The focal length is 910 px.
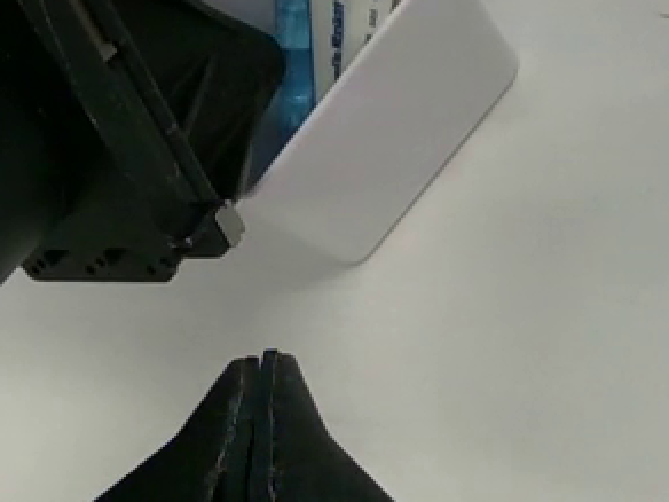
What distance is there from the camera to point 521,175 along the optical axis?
0.291m

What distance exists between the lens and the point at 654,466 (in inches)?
9.68

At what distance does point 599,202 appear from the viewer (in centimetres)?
27.6

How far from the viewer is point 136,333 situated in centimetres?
34.8

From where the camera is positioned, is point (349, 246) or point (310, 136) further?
point (349, 246)

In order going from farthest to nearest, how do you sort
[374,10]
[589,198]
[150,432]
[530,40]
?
[150,432] → [530,40] → [589,198] → [374,10]

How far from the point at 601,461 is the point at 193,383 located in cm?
14.6

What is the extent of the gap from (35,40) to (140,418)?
20.4 centimetres

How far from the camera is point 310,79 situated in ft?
0.888

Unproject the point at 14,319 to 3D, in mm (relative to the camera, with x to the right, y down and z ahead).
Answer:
(-138, 30, 384)

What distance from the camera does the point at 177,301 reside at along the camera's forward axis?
34.4 cm

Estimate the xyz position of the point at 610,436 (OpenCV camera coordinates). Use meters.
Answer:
(0.076, 0.052, 0.254)

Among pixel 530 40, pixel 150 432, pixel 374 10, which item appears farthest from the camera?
pixel 150 432

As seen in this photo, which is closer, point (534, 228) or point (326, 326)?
point (534, 228)

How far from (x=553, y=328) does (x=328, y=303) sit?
0.078m

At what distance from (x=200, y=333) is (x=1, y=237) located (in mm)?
176

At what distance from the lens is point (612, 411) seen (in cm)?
25.6

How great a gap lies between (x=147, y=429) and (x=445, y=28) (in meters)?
0.179

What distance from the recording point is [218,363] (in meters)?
0.325

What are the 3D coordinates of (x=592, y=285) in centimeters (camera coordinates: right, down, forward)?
(7.5, 1.0, 26.9)

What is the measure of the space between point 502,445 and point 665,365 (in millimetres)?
51

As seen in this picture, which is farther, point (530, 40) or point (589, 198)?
point (530, 40)

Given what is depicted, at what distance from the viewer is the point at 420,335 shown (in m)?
0.291
